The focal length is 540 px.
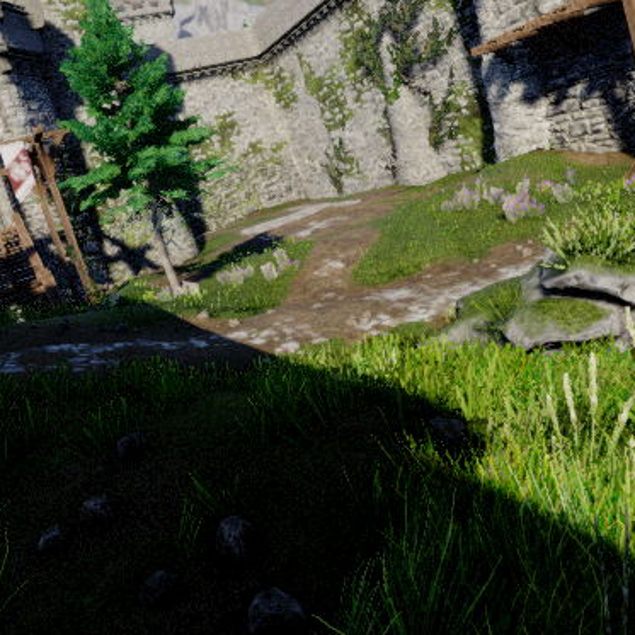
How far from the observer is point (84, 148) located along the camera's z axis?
30835 mm

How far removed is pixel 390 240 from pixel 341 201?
2031 centimetres

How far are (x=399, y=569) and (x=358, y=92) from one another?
123ft

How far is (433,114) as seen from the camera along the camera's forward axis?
3162 centimetres

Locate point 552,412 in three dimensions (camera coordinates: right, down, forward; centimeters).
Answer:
(137, 52, 347)

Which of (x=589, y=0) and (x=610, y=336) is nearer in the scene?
(x=610, y=336)

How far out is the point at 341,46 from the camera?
35895 millimetres

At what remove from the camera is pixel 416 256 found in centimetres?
1578

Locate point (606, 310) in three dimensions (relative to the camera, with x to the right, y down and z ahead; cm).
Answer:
(384, -17, 772)

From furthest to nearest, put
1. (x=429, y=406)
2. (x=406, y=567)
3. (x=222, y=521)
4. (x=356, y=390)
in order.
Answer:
(x=356, y=390) → (x=429, y=406) → (x=222, y=521) → (x=406, y=567)

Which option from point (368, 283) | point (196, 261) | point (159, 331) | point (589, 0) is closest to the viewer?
point (159, 331)

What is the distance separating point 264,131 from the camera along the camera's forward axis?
1792 inches

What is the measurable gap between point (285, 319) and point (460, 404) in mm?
8282

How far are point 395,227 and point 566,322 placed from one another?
433 inches

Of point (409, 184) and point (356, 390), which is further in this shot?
point (409, 184)

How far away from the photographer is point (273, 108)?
1794 inches

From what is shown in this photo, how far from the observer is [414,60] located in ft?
101

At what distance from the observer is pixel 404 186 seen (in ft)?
112

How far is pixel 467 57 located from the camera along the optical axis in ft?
93.0

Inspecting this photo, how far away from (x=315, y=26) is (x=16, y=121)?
22135 millimetres

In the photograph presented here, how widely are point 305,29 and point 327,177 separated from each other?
11.6 m

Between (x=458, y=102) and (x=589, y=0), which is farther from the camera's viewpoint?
(x=458, y=102)

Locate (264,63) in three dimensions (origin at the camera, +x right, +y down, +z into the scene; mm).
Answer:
(-4562, -22168, 44385)
